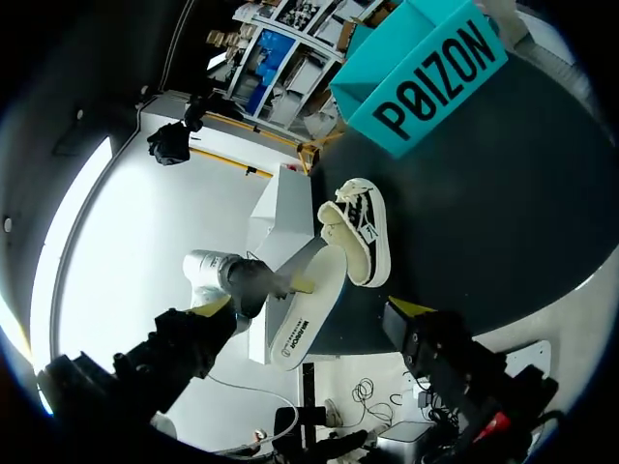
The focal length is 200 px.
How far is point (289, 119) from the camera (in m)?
2.279
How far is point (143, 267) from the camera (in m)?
1.256
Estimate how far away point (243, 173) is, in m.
2.196
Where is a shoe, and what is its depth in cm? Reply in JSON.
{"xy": [353, 219], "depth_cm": 37.5}
